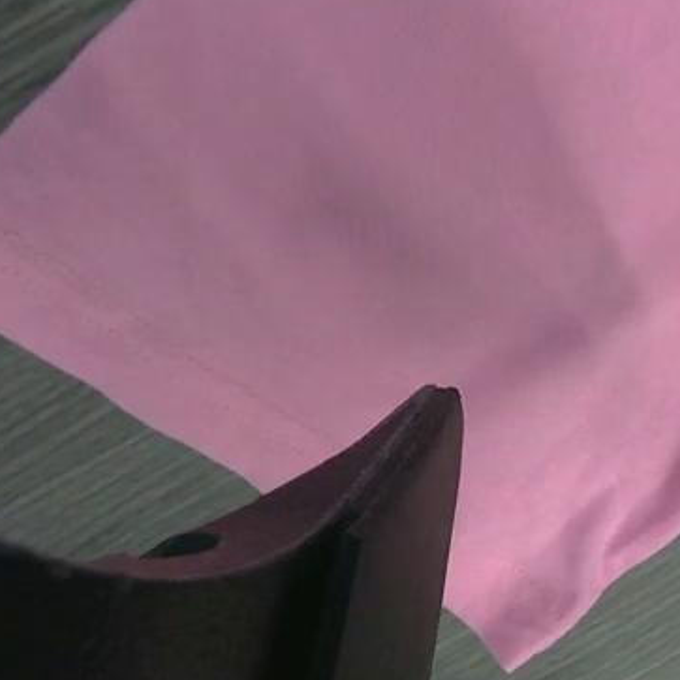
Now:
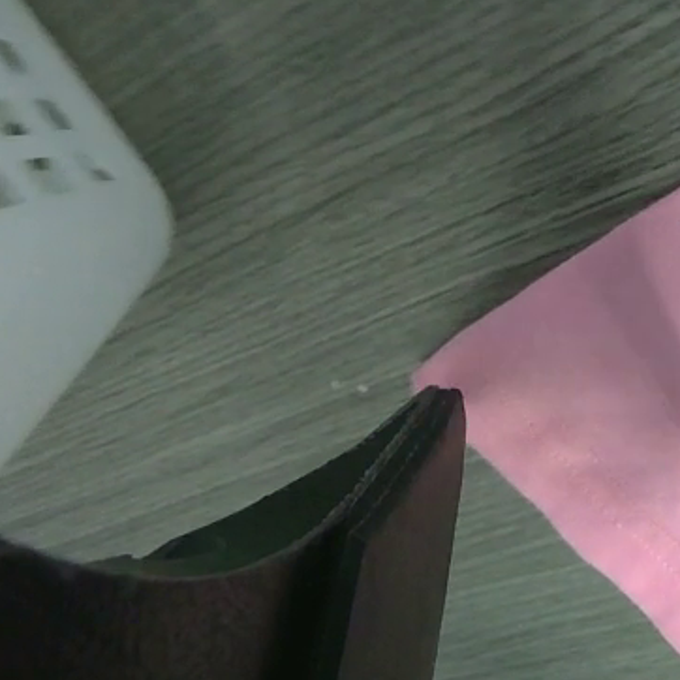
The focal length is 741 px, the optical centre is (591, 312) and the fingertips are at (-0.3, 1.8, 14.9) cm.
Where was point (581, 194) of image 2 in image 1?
[13, 15]
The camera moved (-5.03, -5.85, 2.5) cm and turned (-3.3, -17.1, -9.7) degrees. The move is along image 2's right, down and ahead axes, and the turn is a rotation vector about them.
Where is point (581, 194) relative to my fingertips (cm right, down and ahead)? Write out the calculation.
Match in image 1: (13, 15)
Lens distortion: small
Without the rotation = (13, 15) rotated by (3.3, 17.1, 9.7) degrees = (349, -51)
Parallax in y = -51 - 194 = -245 px
Pixels from centre = -51 - 312 = -363 px
Depth = (focal length * move down - pixels from centre * move ahead) / parallax = (741 * (-5.85) - (-363) * 2.5) / (-245) = (-4334.85 - (-907.5)) / (-245) = -3427.35 / (-245) = 14.0 cm
Right of the camera = (x - centre x) * depth / focal length = (581 - 591) * 14.0 / 741 = -0.2 cm
Down from the camera = (y - centre y) * depth / focal length = (194 - 312) * 14.0 / 741 = -2.2 cm
From the fingertips = (right, down, depth) - fingertips = (-0.2, -2.2, 14.0) - (-0.3, 1.8, 14.9) = (0.1, -4.0, -0.9) cm
Between the fingers? no
